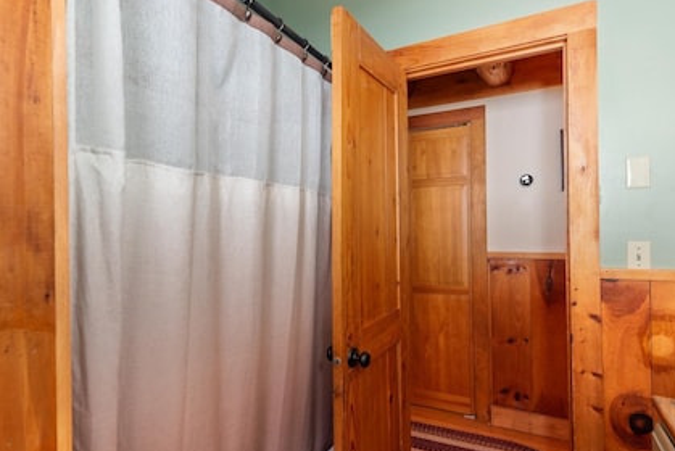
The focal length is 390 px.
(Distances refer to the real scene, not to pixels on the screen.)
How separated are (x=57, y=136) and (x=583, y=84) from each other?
1607 millimetres

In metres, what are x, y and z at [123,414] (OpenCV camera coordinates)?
(-0.51, 0.45, 0.89)

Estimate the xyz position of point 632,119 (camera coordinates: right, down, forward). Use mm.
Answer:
(1004, -358, 1387)

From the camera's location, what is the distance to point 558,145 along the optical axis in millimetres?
2454

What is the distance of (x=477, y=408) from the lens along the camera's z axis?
256 centimetres

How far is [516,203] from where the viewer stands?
257 cm

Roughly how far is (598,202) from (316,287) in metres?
1.08

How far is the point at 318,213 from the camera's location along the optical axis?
1.59 m

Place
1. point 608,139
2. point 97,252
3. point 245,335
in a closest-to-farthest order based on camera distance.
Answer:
point 97,252
point 245,335
point 608,139

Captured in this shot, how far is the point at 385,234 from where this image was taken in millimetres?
1494

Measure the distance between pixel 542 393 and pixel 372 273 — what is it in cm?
179

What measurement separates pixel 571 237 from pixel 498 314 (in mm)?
1281

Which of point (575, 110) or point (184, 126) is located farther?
point (575, 110)

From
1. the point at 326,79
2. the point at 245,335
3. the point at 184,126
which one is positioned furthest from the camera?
the point at 326,79

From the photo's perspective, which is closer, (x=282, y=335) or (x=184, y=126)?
(x=184, y=126)

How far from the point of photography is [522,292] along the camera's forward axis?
2517mm

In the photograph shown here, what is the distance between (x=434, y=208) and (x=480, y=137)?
56 cm

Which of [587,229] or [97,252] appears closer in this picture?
[97,252]

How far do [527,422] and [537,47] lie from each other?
7.07 feet

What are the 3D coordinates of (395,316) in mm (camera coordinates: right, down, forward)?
(227, 367, 1550)

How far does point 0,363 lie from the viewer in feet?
1.46

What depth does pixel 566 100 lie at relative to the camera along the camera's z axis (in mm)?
1478

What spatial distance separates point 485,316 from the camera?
259cm
